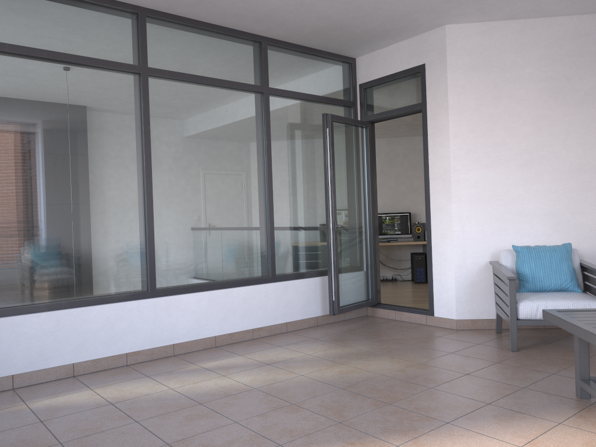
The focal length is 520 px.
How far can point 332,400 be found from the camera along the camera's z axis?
3.12 metres

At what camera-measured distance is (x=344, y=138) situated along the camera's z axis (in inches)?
212

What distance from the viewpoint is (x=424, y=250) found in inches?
372

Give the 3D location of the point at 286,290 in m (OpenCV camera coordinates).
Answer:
(-0.11, 0.66, 5.09)

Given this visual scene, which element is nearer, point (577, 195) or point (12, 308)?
point (12, 308)

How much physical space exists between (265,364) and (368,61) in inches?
138

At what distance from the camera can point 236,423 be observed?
2.81 m

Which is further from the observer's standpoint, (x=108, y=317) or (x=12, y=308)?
(x=108, y=317)

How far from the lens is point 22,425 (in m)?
2.89

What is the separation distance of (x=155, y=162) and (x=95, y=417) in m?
2.11

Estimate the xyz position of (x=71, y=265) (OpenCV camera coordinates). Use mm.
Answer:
(-1704, 317, 3880)

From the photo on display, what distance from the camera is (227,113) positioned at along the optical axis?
4771 mm

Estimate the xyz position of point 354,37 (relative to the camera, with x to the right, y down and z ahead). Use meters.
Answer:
(0.56, -1.85, 5.15)

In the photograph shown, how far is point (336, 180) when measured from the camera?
5256mm

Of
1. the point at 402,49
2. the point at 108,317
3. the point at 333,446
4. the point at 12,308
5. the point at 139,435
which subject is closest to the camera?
the point at 333,446

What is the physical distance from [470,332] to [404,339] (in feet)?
2.18

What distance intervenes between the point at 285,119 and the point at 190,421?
3209mm

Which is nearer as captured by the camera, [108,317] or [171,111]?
[108,317]

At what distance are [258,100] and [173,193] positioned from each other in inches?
50.6

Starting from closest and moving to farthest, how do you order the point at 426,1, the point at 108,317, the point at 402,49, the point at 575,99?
1. the point at 108,317
2. the point at 426,1
3. the point at 575,99
4. the point at 402,49

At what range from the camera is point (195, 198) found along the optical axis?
4546 mm

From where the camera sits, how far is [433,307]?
5.10m

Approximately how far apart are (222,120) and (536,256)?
9.88ft
